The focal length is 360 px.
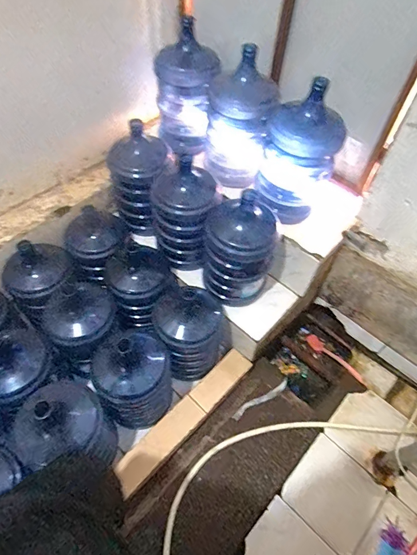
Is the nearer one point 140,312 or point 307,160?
point 307,160

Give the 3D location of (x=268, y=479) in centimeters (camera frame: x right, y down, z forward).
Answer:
(22.0, 73.6, 132.1)

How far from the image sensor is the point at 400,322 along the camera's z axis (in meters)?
1.42

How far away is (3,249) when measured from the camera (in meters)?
1.37

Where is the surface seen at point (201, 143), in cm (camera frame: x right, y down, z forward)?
(-2.7, -55.3, 150.4)

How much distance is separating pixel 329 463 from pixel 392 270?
75.3 centimetres

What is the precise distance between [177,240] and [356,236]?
683 millimetres

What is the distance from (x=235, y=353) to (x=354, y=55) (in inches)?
44.54

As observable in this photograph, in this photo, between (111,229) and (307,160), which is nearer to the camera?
(307,160)

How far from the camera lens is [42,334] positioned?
1274 millimetres

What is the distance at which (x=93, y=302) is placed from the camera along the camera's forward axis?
52.61 inches

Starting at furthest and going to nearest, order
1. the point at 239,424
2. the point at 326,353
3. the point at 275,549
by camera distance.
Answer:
1. the point at 326,353
2. the point at 239,424
3. the point at 275,549

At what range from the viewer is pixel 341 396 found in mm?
1538

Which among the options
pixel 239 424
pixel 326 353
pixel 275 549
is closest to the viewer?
pixel 275 549

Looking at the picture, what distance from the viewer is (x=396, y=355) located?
1549mm

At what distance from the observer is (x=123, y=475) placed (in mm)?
1212

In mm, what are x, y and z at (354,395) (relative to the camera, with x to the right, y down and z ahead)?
(609, 492, 1519)

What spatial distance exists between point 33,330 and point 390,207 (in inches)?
50.59

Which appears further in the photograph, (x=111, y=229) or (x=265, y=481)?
(x=111, y=229)

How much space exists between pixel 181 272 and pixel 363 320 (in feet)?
2.64

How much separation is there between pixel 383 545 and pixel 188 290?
107.8 centimetres

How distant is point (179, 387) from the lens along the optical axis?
1.45 metres

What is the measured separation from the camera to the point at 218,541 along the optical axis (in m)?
1.22
